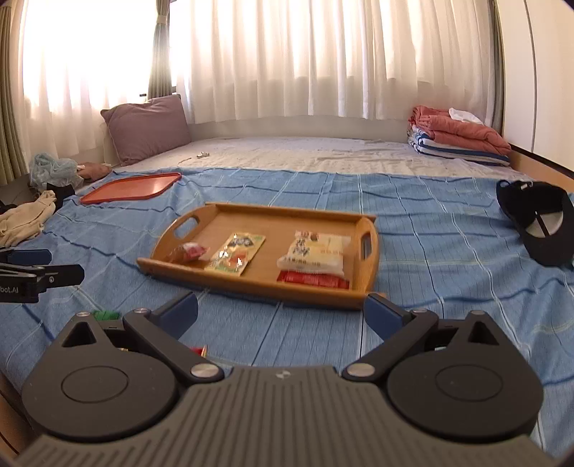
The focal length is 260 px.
Prompt: Is it the point at (97, 348) or the point at (73, 299) that's farther from the camera? Answer in a sentence.
Response: The point at (73, 299) is further.

Prompt: Not the pixel distance, the real one: how far is the point at (267, 26) from the point at (293, 37)? Measure in mm. Answer in a sentence.
Response: They're about 200 mm apart.

Prompt: What's the camera depth reading for the point at (193, 152)? Measure in mm. Answer in a sentence.
Response: It's roughly 1365 mm from the lens.

Prompt: Which is nearest the camera out of the point at (215, 169) and the point at (293, 37)? Answer in a sentence.
Response: The point at (215, 169) is nearer the lens.

Prompt: Estimate depth: the point at (274, 289). Measure in mm. Tell me briefly.
Response: 333 mm or so.

Prompt: What's the distance to the point at (267, 26) from the camera position? Measure in mm. Tell me briefly.
Response: 1349 mm or so.

Prompt: What is the true 3D distance from the point at (215, 169) to the point at (97, 348)? Measure in mm. Tell me briefly.
Response: Just about 965 mm.

